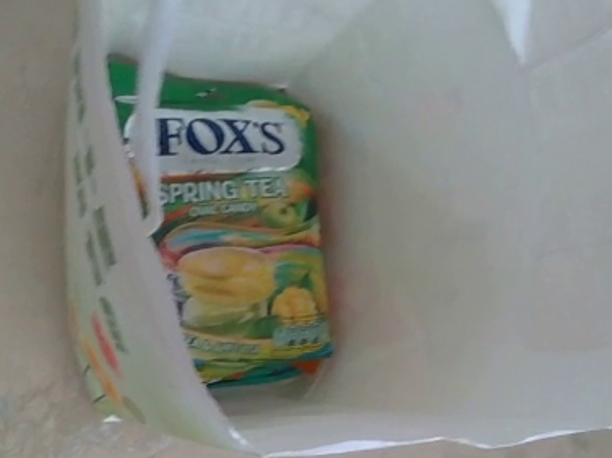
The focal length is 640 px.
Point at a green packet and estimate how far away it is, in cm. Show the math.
Location: (236, 237)
Opposite edges: (227, 83), (249, 378)
Size in pixels = √((249 − 227)² + (378 − 83)²) = 296 px
Actual size ≈ 16.7 cm
Depth = focal length × actual size / size in pixels = 640 × 16.7 / 296 = 36.1 cm
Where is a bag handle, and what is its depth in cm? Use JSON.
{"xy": [158, 44], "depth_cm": 31.5}
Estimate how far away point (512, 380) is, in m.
0.233
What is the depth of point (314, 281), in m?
0.359
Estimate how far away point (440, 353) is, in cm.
28.4
